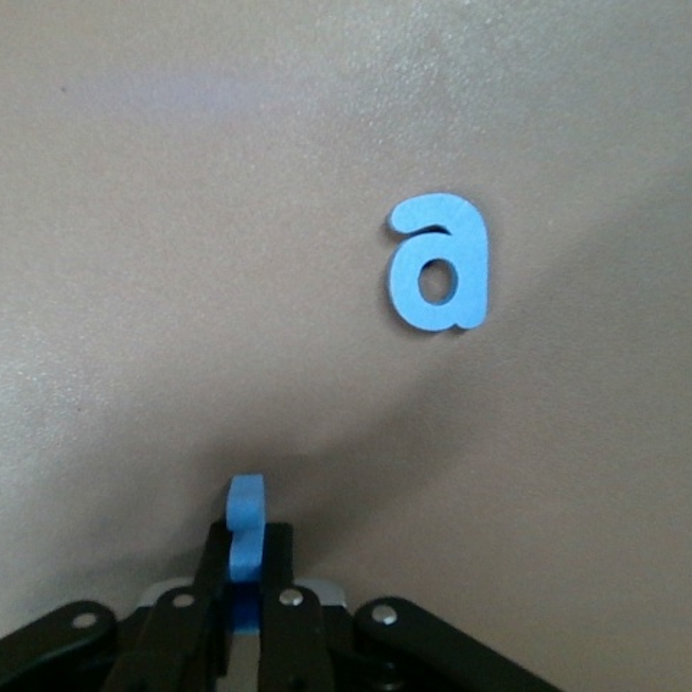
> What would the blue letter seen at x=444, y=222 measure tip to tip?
3.3 cm
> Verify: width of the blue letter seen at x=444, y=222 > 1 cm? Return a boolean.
True
